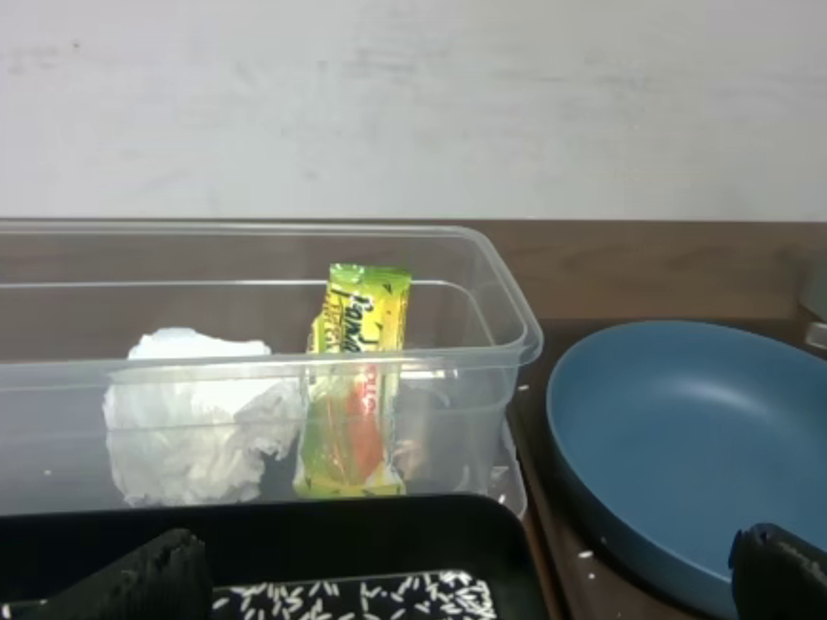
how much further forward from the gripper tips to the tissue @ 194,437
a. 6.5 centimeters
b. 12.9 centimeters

b

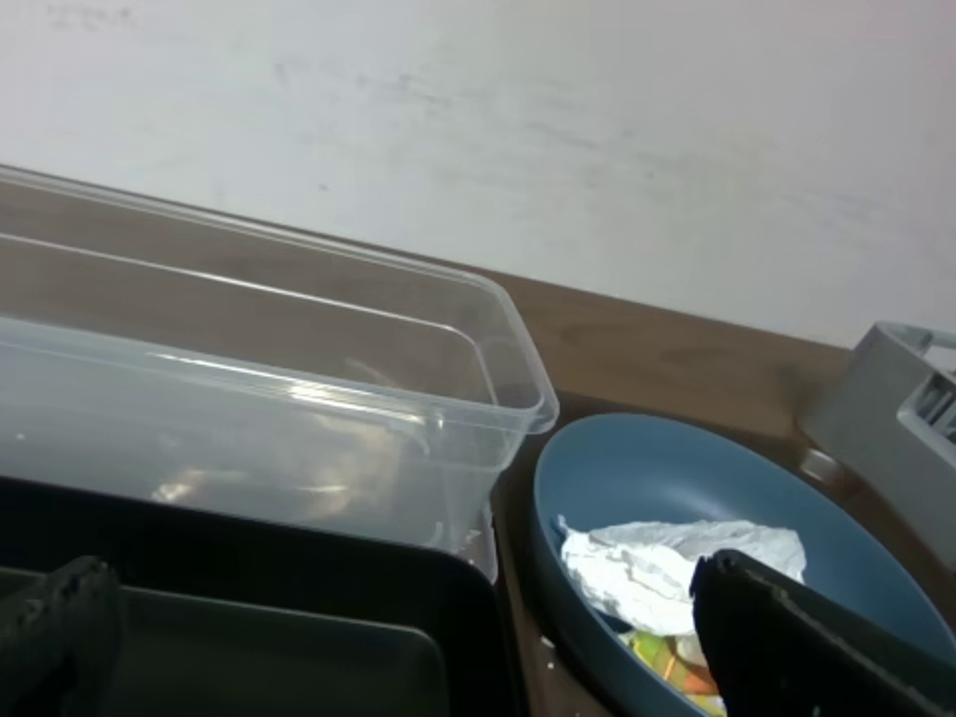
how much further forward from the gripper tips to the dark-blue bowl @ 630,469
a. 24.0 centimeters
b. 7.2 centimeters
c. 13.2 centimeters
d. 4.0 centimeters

a

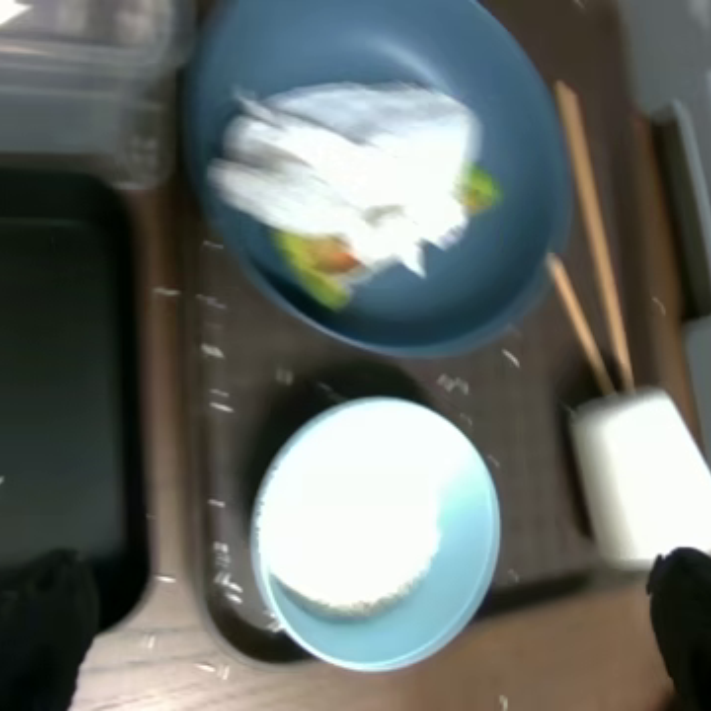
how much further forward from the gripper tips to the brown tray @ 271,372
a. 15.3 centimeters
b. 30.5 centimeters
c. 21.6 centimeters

c

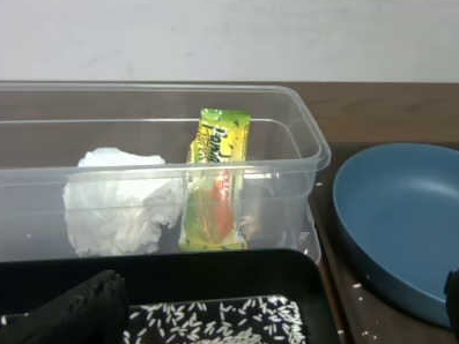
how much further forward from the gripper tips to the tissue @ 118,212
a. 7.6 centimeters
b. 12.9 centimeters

b

